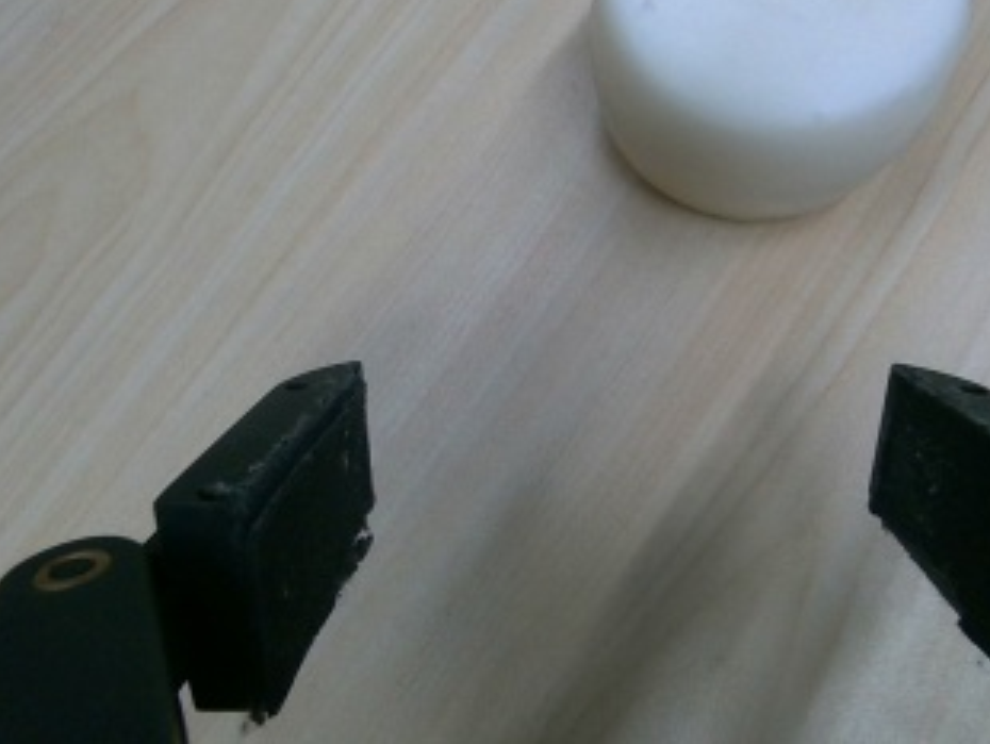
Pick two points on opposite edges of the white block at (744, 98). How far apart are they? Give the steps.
Actual size ≈ 5.7 cm
Edges: (601, 98), (937, 98)
Size in pixels = 937 − 601 = 336 px
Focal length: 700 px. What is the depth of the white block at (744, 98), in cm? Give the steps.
Depth = focal length × actual size ÷ size in pixels = 700 × 5.7 ÷ 336 = 11.9 cm
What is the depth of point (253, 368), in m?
0.15
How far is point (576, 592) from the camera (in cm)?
13.0
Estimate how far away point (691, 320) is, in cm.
13.9
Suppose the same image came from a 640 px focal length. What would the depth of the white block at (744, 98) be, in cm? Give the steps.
Depth = focal length × actual size ÷ size in pixels = 640 × 5.7 ÷ 336 = 10.9 cm
